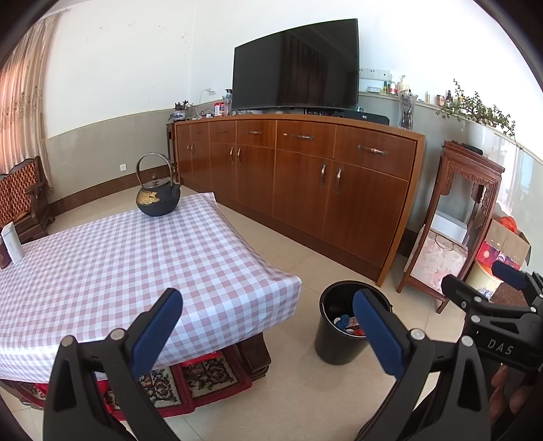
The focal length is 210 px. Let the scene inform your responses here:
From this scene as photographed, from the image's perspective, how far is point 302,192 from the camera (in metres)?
1.13

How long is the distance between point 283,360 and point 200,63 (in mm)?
3095

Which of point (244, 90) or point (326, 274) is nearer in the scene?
point (326, 274)

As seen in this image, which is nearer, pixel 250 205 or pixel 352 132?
pixel 352 132

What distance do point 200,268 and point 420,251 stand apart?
91.8 cm

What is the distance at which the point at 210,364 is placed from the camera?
518 millimetres

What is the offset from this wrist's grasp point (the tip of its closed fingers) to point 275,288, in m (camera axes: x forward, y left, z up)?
(0.223, -0.018, -0.065)

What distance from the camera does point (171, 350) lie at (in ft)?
0.92

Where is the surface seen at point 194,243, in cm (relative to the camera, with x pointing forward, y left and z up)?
(45.8, 16.3, -2.8)

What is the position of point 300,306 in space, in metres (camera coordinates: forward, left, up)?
(0.858, -0.153, -0.331)

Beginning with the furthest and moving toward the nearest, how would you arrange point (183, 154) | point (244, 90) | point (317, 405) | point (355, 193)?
point (183, 154)
point (244, 90)
point (355, 193)
point (317, 405)

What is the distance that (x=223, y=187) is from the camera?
66.28 inches

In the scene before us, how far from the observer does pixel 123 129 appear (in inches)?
75.70

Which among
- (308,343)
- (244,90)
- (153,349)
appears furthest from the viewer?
(244,90)

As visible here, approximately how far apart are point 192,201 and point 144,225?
19.7 centimetres

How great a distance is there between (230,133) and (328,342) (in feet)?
4.62

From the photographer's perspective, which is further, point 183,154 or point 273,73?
point 183,154

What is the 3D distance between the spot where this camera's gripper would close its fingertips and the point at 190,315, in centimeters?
22.0

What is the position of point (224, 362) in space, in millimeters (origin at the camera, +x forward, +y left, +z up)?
(528, 123, -397)

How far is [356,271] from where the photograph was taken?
3.432 feet

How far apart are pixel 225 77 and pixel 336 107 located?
4.815ft

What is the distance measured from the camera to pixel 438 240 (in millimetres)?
720

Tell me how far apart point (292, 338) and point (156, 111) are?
2.88m

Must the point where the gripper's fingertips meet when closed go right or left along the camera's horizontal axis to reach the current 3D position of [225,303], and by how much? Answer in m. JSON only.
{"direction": "left", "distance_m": 0.063}

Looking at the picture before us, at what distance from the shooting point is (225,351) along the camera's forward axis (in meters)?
0.56

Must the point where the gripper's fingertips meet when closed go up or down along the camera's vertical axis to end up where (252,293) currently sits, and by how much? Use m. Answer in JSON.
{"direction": "down", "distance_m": 0.069}

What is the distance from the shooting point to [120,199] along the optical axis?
197.1 cm
